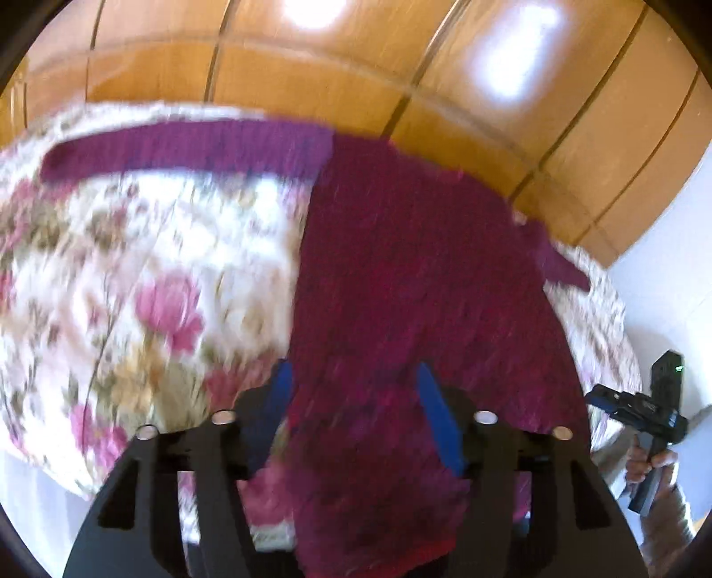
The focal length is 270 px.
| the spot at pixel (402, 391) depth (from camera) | 19 centimetres |
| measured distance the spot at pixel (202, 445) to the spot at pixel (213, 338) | 13 centimetres |
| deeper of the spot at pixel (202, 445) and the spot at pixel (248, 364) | the spot at pixel (248, 364) |
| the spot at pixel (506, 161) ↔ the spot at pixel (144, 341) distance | 75 centimetres |
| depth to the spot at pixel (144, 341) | 15 centimetres |
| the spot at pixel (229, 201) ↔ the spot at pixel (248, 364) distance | 18 centimetres |
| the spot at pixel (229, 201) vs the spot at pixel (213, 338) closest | the spot at pixel (213, 338) |
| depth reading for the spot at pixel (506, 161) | 55 centimetres |
